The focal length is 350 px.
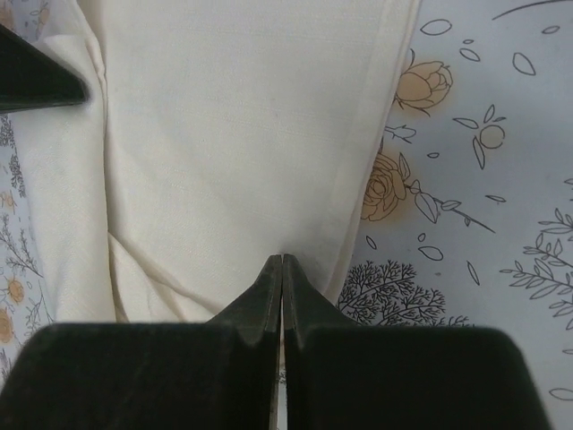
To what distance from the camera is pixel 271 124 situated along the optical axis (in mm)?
151

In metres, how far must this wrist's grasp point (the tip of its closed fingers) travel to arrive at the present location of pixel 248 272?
0.022

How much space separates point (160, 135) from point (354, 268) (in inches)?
4.63

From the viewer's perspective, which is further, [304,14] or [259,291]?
[304,14]

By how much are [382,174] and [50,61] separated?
17.2 cm

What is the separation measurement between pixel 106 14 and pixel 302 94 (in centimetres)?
13.0

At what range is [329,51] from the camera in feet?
0.448

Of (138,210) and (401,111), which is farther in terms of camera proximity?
(138,210)

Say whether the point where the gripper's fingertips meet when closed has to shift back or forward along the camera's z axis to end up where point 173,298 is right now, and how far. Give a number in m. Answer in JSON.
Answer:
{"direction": "forward", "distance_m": 0.032}

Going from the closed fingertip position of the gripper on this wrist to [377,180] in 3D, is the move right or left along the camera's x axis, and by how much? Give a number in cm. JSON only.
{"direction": "right", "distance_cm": 3.6}

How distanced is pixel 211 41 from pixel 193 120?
37mm

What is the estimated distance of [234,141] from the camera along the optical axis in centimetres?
16.0

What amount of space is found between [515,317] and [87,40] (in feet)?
0.794

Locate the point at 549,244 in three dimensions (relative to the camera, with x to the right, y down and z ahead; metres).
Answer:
(0.084, 0.008, 0.111)

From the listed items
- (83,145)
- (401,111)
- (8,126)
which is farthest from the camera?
(8,126)

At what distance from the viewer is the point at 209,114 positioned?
6.52 inches

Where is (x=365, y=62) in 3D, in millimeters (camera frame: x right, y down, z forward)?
(30, -59, 131)

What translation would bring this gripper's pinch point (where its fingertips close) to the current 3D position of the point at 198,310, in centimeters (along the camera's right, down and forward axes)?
(-4.2, 2.6, 2.4)

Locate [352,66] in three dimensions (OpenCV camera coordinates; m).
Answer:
(0.025, -0.058, 0.133)

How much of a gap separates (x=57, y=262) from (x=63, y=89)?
9.0 centimetres

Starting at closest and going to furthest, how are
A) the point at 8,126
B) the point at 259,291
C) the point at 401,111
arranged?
the point at 259,291 → the point at 401,111 → the point at 8,126

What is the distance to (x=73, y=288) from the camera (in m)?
0.180

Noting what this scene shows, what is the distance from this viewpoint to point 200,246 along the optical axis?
174 millimetres

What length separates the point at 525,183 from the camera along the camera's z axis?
0.113 meters

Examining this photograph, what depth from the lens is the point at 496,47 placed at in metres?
0.113

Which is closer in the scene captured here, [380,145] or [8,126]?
[380,145]

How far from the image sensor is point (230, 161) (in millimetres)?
162
